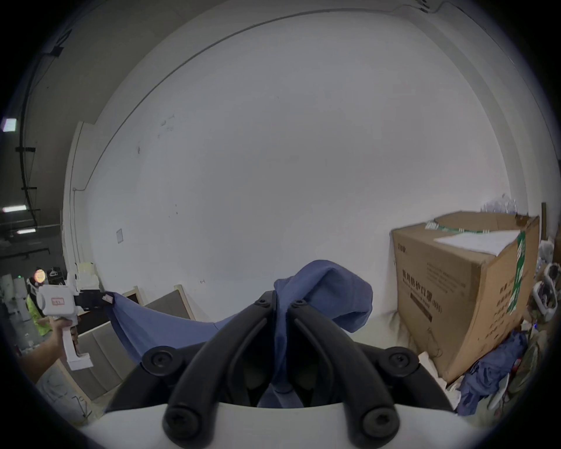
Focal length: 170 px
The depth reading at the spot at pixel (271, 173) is 90 centimeters.
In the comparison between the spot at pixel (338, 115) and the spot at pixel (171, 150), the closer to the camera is the spot at pixel (338, 115).
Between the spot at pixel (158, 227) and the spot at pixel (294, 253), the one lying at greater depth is the spot at pixel (158, 227).
